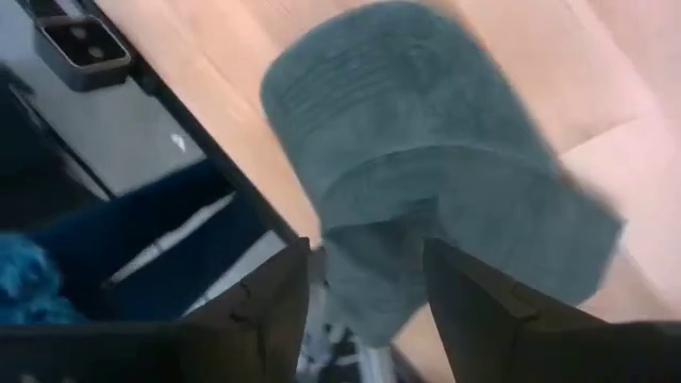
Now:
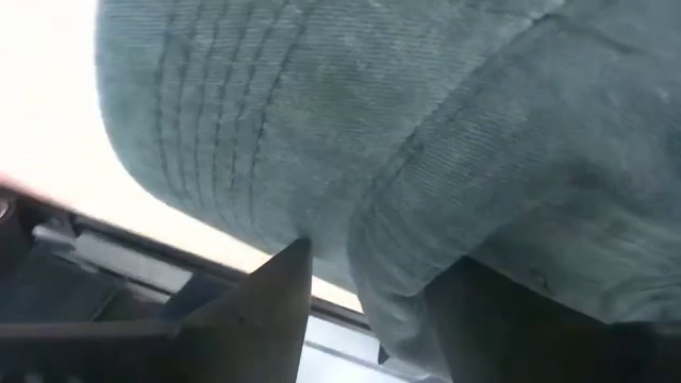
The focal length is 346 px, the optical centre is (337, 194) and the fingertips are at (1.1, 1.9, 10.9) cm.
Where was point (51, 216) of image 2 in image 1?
[144, 74]
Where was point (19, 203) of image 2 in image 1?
[134, 58]
